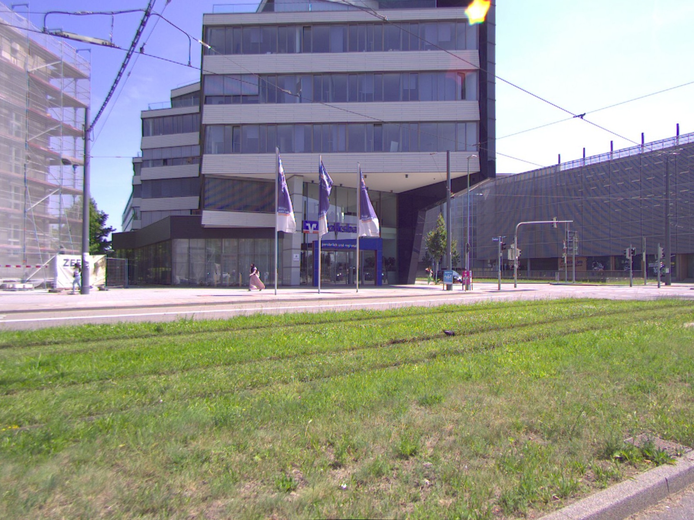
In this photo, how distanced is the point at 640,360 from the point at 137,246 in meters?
49.6

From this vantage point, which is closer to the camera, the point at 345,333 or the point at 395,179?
the point at 345,333

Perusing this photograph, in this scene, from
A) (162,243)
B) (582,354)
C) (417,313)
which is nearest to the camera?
(582,354)

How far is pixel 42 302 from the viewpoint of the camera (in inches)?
573

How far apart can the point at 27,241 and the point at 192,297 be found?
18246mm

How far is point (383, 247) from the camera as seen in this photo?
139ft

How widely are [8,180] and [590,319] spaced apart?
31973 millimetres

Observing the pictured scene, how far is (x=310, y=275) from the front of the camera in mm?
33568

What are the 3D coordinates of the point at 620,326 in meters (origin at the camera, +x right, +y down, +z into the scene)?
(6.30, 1.47, 9.72)

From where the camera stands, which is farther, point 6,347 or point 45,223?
point 45,223

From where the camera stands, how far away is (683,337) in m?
8.40

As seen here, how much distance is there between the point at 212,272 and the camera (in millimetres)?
31596

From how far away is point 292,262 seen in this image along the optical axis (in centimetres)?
3317

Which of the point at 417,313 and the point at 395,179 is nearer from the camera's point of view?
the point at 417,313

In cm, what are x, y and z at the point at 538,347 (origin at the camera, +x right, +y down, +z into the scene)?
(311, 136, 686)

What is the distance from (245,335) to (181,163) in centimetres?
4804

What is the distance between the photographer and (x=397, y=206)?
3969 cm

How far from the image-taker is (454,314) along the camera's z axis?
12581mm

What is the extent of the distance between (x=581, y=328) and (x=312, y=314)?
6.71 meters

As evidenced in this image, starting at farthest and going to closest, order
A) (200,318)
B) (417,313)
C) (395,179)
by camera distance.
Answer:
(395,179) > (417,313) > (200,318)

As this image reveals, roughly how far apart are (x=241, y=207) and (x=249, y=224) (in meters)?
1.79

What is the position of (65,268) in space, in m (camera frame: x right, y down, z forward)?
(-15.38, 0.46, 23.71)

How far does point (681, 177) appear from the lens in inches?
2725
